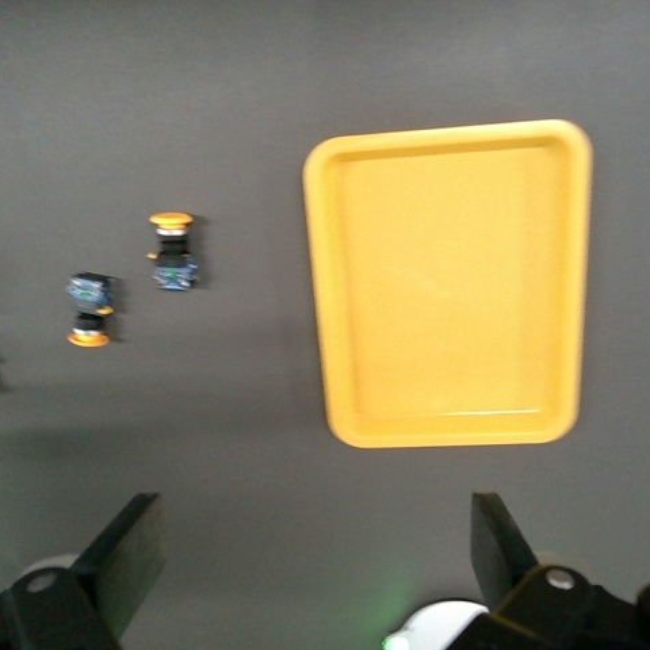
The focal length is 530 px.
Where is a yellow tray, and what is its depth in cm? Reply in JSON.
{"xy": [448, 233], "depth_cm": 53.9}
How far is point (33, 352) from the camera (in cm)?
63.4
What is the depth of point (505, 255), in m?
0.542
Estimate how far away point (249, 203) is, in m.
0.552
